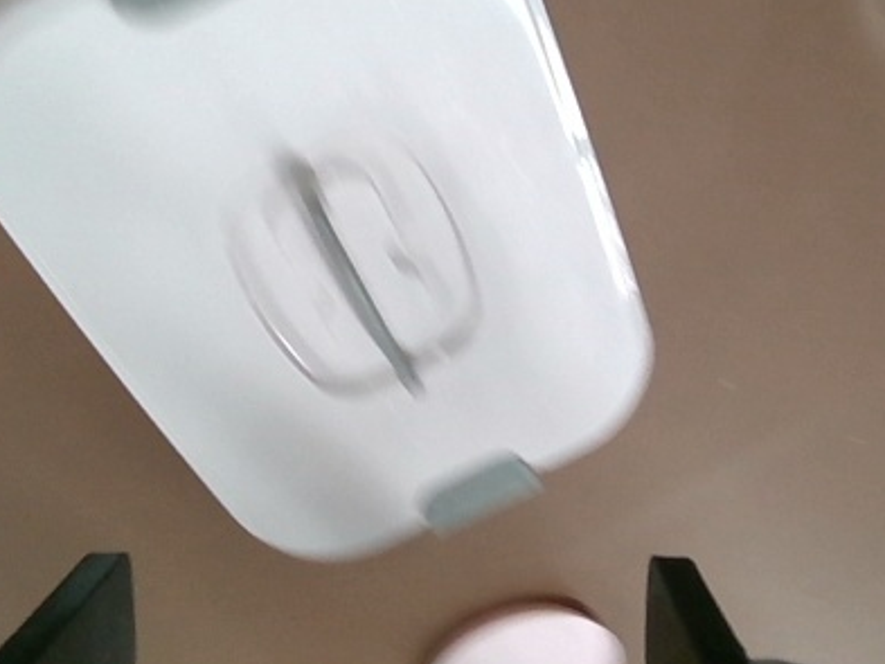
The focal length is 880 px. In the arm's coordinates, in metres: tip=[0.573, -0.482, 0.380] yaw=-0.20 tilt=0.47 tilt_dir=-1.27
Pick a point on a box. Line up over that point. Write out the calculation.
Box: at (305, 176)
Going straight down, the gripper lands at: (284, 170)
Offset right in the image ≈ 0.008 m
Offset up in the image ≈ -0.004 m
Image right, in the arm's axes = (cos(yaw), sin(yaw)) = (cos(-0.20), sin(-0.20)) = (0.980, -0.199)
Image up, in the arm's axes = (-sin(yaw), cos(yaw)) = (0.199, 0.980)
Move = offset right × image right + offset up × image up = 0.008 × (0.980, -0.199) + (-0.004) × (0.199, 0.980) = (0.007, -0.006) m
Target = tip + move = (0.573, -0.482) + (0.007, -0.006) = (0.580, -0.488) m
Distance to move = √(0.007² + (-0.006)²) = 0.009 m
Lined up already (within 0.02 m)? 0.009 < 0.02, so yes
